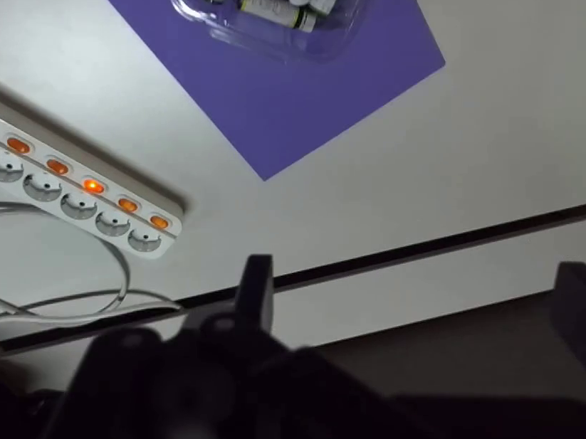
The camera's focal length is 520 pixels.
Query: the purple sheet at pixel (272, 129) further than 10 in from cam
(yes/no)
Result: yes
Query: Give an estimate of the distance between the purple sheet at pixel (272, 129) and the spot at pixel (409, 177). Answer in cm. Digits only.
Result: 19.8
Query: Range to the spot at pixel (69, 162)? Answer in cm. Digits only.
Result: 57.6
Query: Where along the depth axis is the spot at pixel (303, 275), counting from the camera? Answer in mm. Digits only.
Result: 778
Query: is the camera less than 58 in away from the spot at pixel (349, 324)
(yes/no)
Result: yes
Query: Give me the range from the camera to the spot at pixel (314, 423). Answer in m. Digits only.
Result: 0.082
